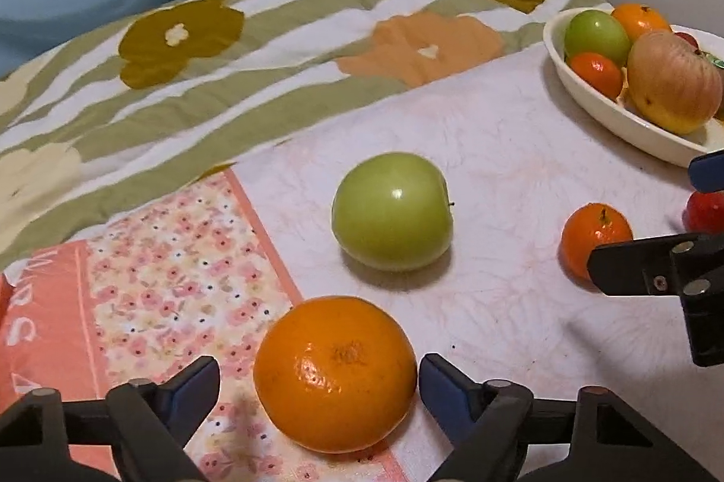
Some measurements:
<question>Which direction must the orange patterned towel at 161,290 be moved, horizontally, to be centred in the photograph?</question>
<answer>right</answer>
<question>Is the large orange at 336,374 under 3.1 inches wide?</question>
<answer>yes</answer>
<question>To put the large orange at 336,374 where the orange patterned towel at 161,290 is, should it go right or left in the photo?</question>
<answer>left</answer>
<question>If the robot picked up the large orange at 336,374 and carried it over to the orange patterned towel at 161,290, would it move up or down in the image?</question>
<answer>up</answer>
<question>does moving the orange patterned towel at 161,290 to the large orange at 336,374 mean bringing it closer to the camera or farther from the camera?</question>
<answer>closer</answer>
